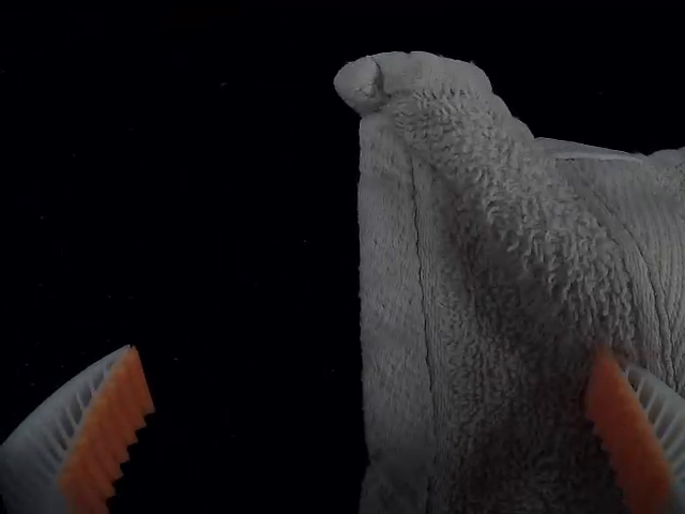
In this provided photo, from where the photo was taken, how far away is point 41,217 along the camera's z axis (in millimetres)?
124
